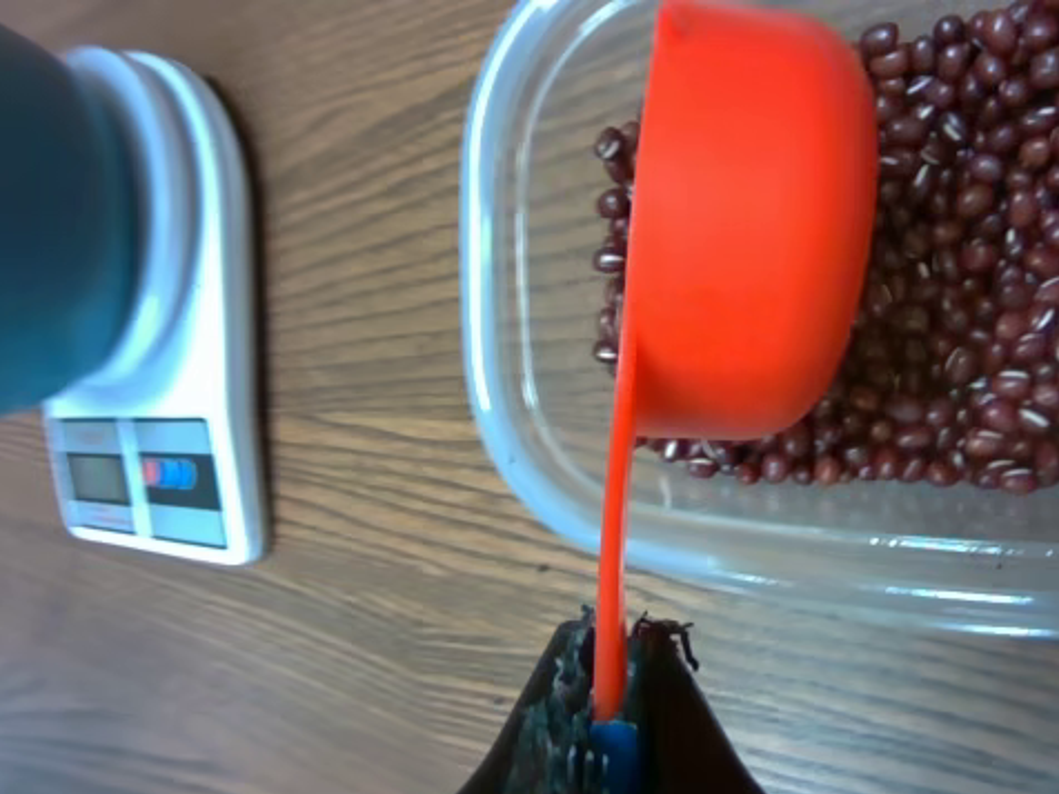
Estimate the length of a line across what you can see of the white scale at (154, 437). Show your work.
Actual span ≈ 21.4 cm
Edges: (135, 52), (159, 552)
Span in pixels = √((159 − 135)² + (552 − 52)²) = 501 px
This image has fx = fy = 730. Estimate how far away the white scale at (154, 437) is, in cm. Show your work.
Distance = focal length × actual span / span in pixels = 730 × 21.4 / 501 = 31.2 cm
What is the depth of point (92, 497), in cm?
35.0
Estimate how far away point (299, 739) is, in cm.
29.7
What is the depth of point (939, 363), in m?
0.15
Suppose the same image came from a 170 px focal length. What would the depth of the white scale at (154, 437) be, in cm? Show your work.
Distance = focal length × actual span / span in pixels = 170 × 21.4 / 501 = 7.3 cm
